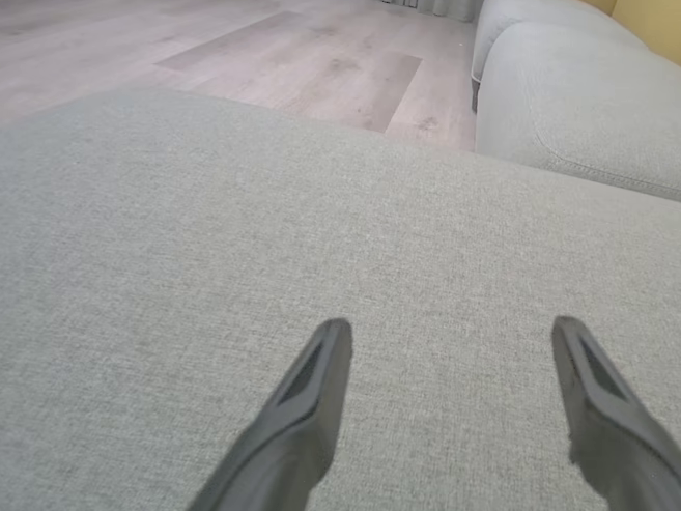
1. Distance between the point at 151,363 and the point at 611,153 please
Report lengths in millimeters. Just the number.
591
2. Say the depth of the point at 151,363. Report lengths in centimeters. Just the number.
21.8
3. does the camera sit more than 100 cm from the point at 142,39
Yes
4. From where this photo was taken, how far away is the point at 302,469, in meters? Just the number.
0.076
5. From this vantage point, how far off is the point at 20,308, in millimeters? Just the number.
241
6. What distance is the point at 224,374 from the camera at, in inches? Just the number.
8.4
